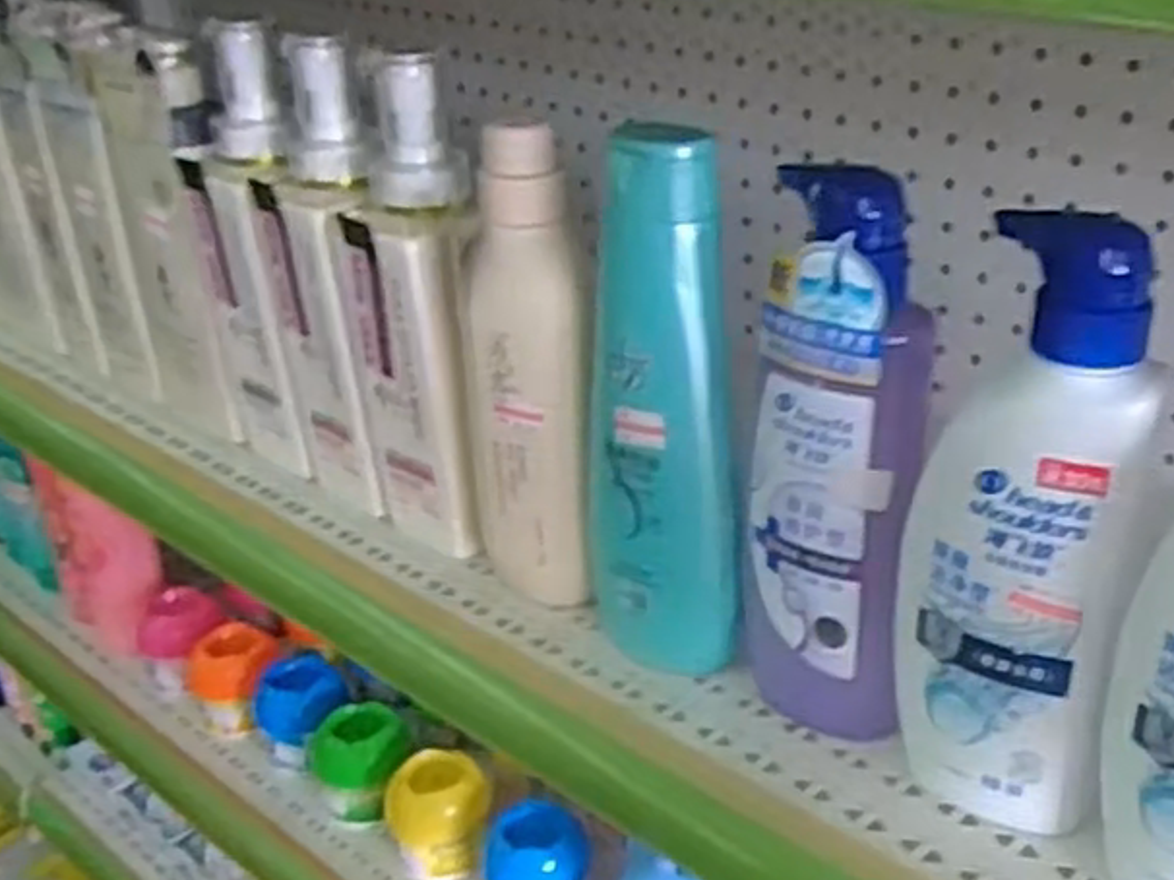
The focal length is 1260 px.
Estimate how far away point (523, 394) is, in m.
0.522
